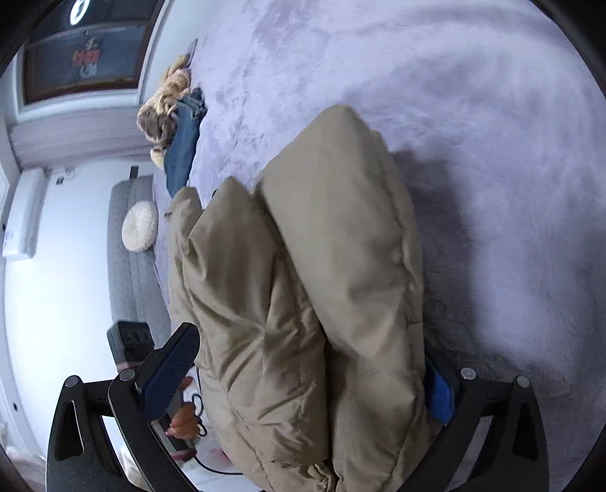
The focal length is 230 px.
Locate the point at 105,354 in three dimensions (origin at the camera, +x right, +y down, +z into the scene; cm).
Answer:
(-141.3, 70.9, 118.7)

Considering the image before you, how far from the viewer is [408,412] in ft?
0.23

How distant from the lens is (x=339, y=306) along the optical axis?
0.274 feet

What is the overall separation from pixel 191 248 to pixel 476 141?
15.1cm

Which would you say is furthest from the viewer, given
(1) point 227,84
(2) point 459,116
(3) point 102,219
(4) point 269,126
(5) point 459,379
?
(3) point 102,219

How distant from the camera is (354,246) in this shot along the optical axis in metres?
0.08

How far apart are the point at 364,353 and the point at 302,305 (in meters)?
0.04

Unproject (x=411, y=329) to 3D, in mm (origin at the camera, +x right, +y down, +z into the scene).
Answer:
(42, 26, 76)

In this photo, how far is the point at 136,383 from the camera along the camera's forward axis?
60mm

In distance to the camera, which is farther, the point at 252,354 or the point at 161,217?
the point at 161,217

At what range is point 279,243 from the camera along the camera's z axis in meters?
0.12

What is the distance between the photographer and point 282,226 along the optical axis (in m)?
0.11

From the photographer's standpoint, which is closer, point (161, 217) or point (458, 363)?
point (458, 363)

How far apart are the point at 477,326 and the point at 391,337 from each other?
0.06 meters

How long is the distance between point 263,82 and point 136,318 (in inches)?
64.74

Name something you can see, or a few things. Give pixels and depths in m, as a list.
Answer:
- jacket [303,284]: 0.105 m
- blanket [454,94]: 0.080 m
- shaggy tan garment [166,110]: 0.734 m
- round white cushion [139,226]: 1.322 m
- grey quilted bench [132,287]: 1.365 m

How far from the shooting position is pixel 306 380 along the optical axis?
0.10m

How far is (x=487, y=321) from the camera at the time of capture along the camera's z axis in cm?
8.3
